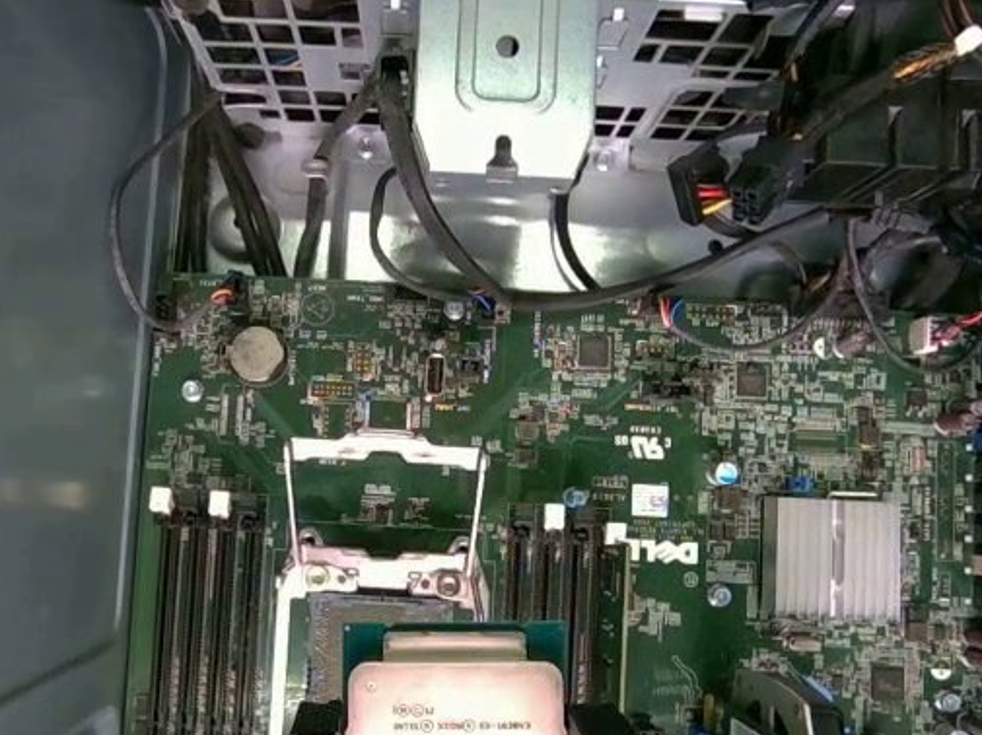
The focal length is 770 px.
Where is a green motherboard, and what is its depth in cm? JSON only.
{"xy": [642, 450], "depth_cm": 27.9}
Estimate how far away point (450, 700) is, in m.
0.146
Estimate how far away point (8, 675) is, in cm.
19.9
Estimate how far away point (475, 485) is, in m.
0.279
